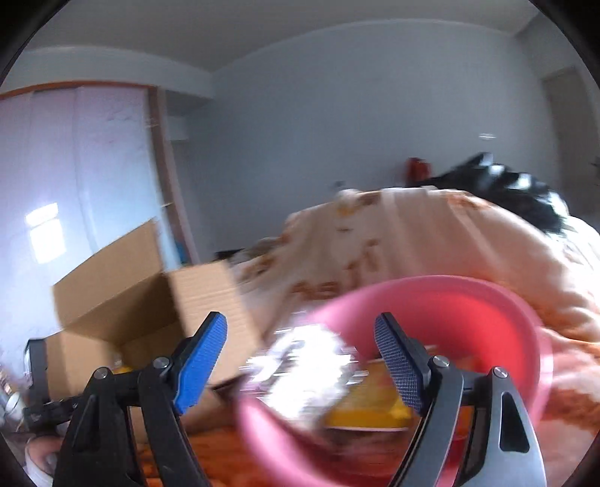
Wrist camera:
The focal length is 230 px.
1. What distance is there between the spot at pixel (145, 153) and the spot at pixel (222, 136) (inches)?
50.7 in.
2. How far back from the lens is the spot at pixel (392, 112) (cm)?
193.0 cm.
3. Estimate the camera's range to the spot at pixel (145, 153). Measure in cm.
165.8 cm.
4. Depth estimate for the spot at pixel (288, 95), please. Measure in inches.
87.8 in.
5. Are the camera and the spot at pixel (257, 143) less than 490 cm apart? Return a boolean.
True
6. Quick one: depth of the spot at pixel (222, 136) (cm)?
269.3 cm.
